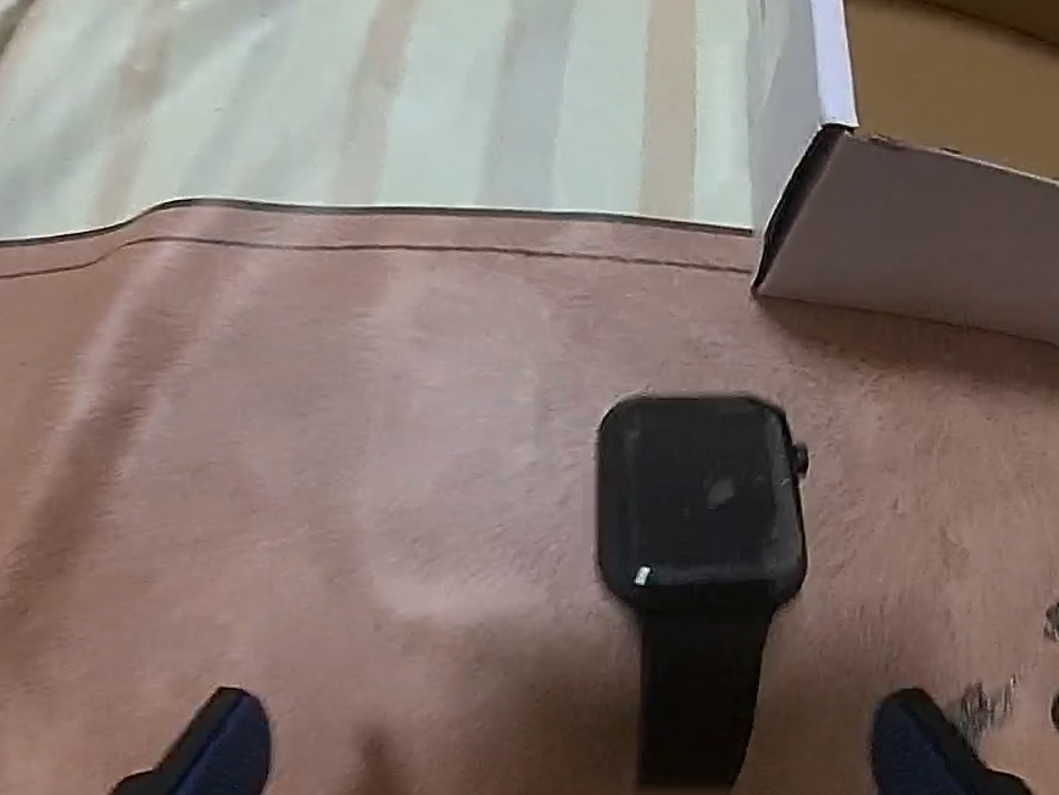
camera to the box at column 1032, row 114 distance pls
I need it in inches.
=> ~6.8in
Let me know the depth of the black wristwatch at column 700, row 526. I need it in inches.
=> ~4.5in
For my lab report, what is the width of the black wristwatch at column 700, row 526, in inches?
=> ~1.1in
